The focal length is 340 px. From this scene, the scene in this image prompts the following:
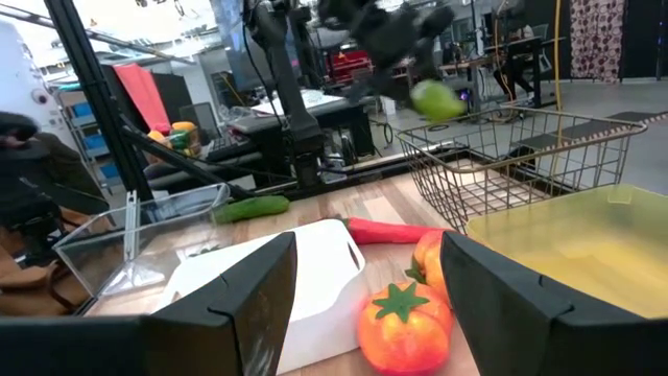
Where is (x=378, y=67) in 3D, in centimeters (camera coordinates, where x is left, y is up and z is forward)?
(-5.8, 17.3, 47.4)

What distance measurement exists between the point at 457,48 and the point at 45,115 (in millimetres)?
4691

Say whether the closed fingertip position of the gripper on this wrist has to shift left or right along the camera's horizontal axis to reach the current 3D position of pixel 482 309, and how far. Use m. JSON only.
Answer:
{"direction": "right", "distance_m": 0.024}

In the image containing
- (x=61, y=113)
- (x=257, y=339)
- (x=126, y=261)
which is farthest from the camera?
(x=61, y=113)

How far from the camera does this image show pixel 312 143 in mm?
739

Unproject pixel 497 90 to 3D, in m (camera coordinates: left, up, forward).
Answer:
(-1.965, 1.222, 4.114)

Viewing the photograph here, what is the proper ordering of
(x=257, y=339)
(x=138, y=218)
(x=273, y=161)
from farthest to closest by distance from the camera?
(x=273, y=161) > (x=138, y=218) > (x=257, y=339)

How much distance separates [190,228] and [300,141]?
0.293 meters

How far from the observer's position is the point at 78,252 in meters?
0.492

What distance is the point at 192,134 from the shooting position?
1280mm

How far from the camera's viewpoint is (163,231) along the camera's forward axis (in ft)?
1.699

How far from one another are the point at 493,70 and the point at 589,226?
13.951ft

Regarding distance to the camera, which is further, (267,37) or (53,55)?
(53,55)

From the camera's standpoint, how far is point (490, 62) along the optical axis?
13.202 feet

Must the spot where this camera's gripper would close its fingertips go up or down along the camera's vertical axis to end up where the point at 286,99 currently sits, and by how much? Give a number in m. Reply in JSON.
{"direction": "up", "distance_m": 0.205}

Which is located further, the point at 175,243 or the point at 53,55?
the point at 53,55

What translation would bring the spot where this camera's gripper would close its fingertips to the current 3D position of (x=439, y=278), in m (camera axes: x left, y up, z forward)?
(-0.084, -0.063, 0.200)

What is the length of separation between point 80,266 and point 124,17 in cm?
454.2

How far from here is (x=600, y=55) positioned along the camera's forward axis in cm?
409.5

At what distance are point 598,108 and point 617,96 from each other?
1.814 feet

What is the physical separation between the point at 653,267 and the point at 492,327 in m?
0.376

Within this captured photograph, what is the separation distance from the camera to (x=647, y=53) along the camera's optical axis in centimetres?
378.4

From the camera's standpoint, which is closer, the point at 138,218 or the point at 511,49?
the point at 138,218

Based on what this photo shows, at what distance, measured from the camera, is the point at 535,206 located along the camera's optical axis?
1.269 ft

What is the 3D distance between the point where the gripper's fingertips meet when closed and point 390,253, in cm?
35.4

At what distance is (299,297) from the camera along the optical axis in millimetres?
407

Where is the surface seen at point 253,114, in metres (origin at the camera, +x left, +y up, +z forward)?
(0.349, 0.311, 1.388)
